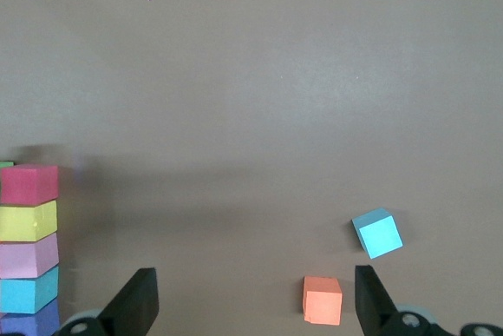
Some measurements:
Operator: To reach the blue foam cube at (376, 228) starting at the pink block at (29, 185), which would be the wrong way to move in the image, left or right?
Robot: Left
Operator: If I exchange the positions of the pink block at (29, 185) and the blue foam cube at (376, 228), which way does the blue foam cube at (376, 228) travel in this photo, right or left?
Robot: Left
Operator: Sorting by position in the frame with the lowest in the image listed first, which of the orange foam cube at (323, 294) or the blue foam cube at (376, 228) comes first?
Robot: The orange foam cube
